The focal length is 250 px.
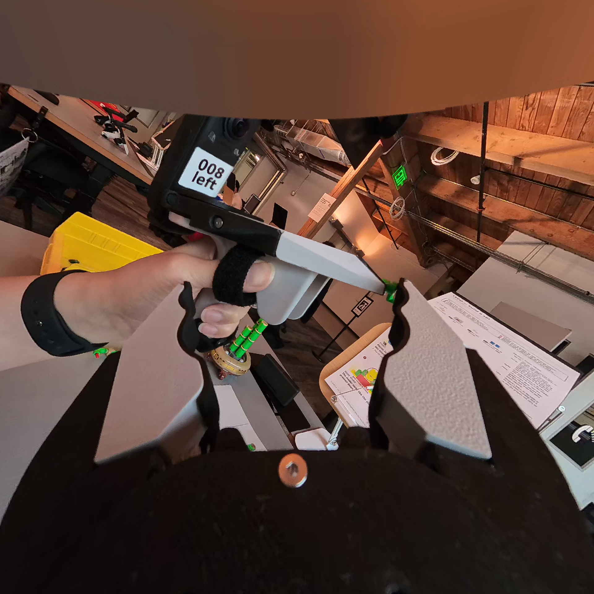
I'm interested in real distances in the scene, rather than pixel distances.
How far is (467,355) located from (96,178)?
6.076ft

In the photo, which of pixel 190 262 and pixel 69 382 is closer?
pixel 190 262

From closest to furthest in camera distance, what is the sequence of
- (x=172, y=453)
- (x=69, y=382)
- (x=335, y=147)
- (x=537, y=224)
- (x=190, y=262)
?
(x=172, y=453), (x=190, y=262), (x=69, y=382), (x=537, y=224), (x=335, y=147)

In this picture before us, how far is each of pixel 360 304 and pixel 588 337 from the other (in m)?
2.957

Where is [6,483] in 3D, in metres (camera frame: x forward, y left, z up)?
(0.226, 0.263, -0.169)

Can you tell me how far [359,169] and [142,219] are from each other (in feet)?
9.918

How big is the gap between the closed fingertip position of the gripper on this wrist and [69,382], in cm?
36.9

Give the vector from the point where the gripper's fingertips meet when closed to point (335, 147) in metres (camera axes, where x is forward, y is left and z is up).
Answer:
(4.285, -0.688, 2.656)

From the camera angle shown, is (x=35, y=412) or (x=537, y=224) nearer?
(x=35, y=412)

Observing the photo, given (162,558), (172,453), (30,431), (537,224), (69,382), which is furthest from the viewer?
(537,224)

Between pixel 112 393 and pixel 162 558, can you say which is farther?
pixel 112 393

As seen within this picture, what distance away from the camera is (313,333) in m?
4.483

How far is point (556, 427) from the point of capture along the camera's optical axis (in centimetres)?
298.9

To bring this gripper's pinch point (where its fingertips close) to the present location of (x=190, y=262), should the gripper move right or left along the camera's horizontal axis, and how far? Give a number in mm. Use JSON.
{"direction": "left", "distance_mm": 65}

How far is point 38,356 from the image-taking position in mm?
175

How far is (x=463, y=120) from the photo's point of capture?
3.026 m

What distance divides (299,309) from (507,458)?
5.46 inches

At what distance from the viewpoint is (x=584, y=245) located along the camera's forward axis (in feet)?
10.045

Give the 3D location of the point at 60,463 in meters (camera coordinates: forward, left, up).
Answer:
(0.055, 0.052, -0.037)

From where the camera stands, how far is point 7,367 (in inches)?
6.93

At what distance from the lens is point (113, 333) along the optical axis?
0.174 meters

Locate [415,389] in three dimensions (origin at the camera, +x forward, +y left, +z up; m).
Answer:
(0.071, -0.033, -0.026)

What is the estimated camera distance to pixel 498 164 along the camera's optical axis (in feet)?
10.519

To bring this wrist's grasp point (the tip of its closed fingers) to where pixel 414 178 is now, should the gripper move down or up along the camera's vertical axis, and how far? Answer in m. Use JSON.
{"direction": "up", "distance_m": 2.108}

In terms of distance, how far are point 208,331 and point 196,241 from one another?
0.220 feet

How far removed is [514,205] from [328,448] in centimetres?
458.8

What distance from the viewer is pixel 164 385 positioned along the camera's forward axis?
7.2 centimetres
